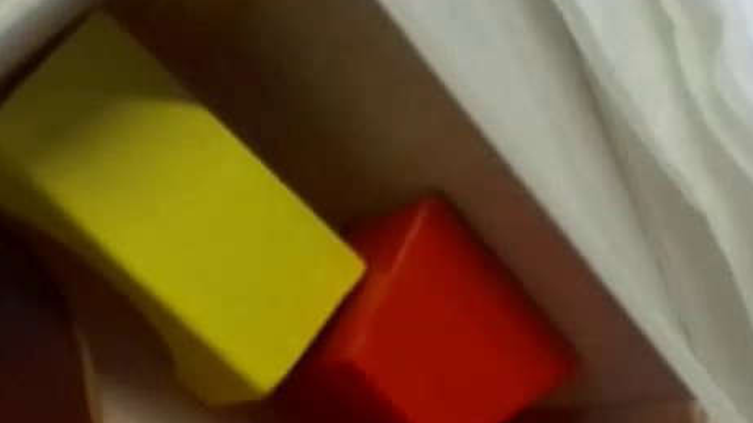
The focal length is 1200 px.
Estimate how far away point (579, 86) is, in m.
0.261
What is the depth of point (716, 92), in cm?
24.3
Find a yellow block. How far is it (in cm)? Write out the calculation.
Location: (105, 159)
Edge pixels: (21, 85), (306, 347)
Size in the image = sqrt((306 - 21)**2 + (347 - 85)**2) = 387 px
Real size ~ 6.0 cm
Depth = focal length * real size / size in the image = 1200 * 6.0 / 387 = 18.6 cm
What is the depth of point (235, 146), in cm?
19.4
